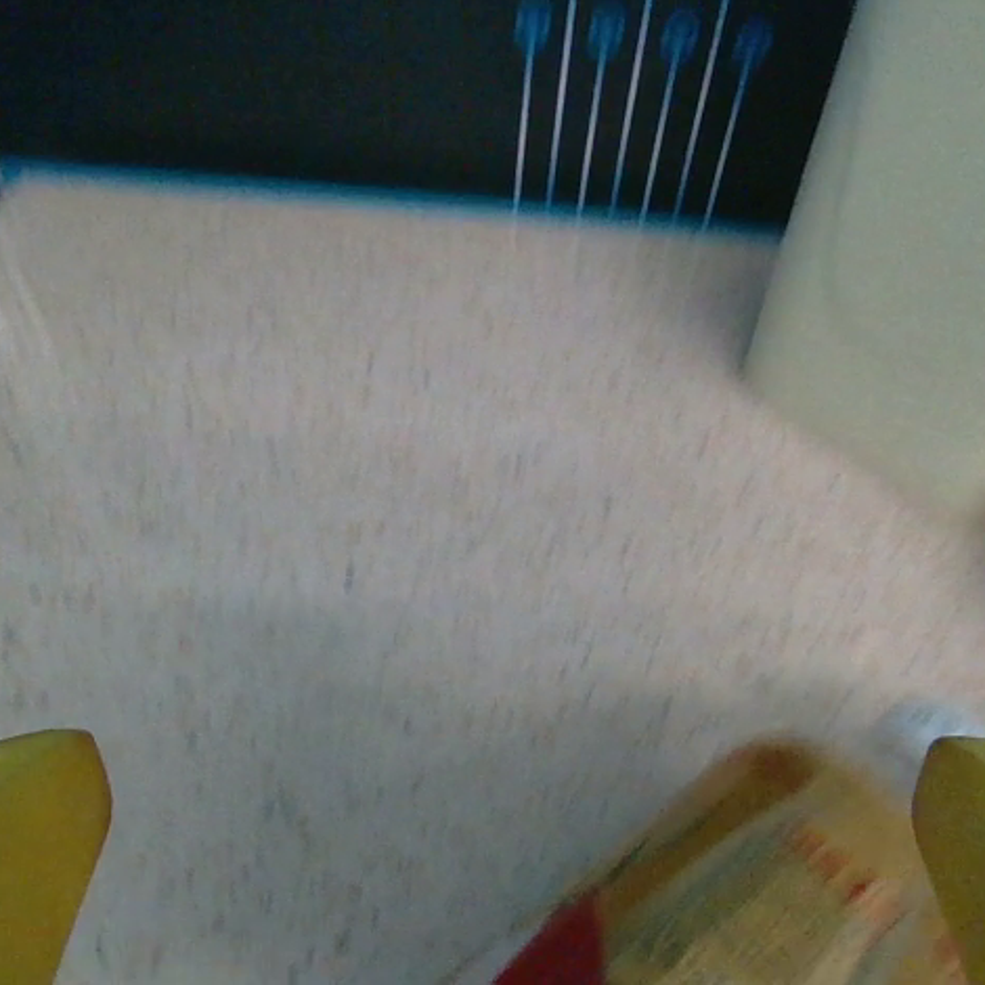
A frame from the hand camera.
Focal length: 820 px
Looking at this photo directly, which side of the picture is the peach utensil holder located at <958, 210> on, left or right?

right

Sliding the peach utensil holder located at <958, 210> straight sideways out of the frame, which way is the shorter trip, right or left?

right

Where would you grab the orange-labelled bottle located at <749, 881>, its left or right side, to pull it out toward the nearest side edge of the image?

right

